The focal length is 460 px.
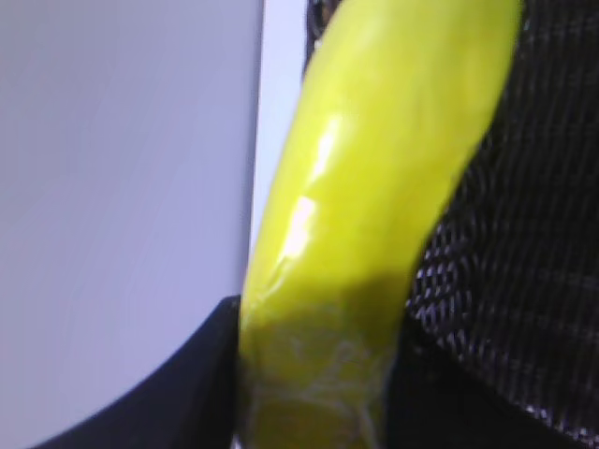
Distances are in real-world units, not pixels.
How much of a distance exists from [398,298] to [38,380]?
1.080 ft

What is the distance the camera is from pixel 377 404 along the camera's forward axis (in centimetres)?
9.3

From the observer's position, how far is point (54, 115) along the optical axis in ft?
1.029

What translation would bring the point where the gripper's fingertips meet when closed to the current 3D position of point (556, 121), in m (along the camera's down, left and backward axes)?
(-0.071, -0.100, -0.067)

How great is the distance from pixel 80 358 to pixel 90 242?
0.087 metres

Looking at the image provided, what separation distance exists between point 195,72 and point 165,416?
306 millimetres

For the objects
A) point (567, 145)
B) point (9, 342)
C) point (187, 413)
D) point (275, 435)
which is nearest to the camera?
point (187, 413)

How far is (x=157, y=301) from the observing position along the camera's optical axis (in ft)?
1.219

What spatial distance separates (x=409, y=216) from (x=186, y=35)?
0.989 feet

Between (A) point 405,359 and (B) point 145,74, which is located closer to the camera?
(A) point 405,359

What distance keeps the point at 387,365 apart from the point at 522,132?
0.466 ft

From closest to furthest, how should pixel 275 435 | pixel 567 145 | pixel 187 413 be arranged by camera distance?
1. pixel 187 413
2. pixel 275 435
3. pixel 567 145

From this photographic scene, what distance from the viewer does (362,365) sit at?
9.1 centimetres

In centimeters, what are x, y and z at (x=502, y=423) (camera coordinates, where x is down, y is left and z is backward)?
(3.1, -2.9, -6.7)

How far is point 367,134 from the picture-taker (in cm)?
8.1

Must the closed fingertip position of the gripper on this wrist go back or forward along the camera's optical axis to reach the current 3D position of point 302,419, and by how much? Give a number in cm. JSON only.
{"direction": "back", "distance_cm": 2.7}

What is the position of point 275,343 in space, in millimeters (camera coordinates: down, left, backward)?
(26, 5, -90)

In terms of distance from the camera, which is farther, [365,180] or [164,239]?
[164,239]

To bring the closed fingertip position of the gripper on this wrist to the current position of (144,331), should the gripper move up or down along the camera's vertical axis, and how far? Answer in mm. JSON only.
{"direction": "down", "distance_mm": 63}

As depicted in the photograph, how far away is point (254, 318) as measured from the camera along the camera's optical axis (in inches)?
3.59

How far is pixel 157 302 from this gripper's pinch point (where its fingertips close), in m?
0.280

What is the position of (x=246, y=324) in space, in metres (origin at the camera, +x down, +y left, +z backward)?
(0.023, 0.011, -0.093)

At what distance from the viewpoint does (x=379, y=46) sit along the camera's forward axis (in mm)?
78

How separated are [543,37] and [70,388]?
0.369 meters

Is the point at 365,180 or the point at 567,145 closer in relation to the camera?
the point at 365,180

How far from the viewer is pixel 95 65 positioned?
1.072ft

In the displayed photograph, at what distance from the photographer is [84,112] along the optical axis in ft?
1.069
